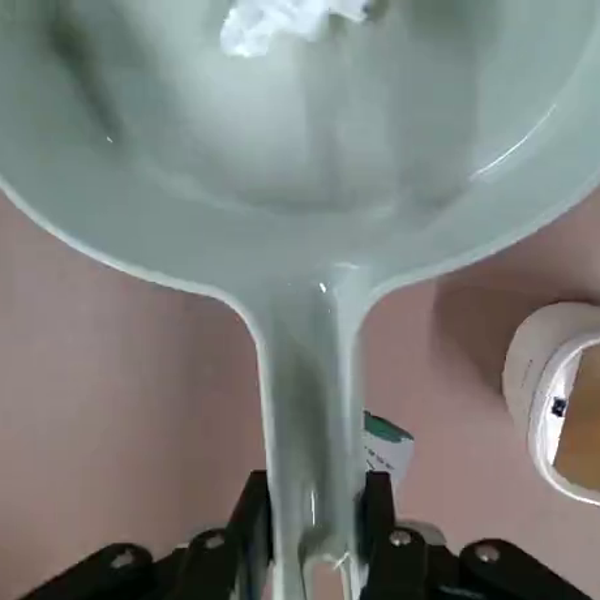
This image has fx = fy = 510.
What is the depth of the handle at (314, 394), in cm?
14.9
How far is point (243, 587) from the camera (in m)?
0.111
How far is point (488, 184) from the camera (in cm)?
17.8
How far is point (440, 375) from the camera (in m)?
0.481
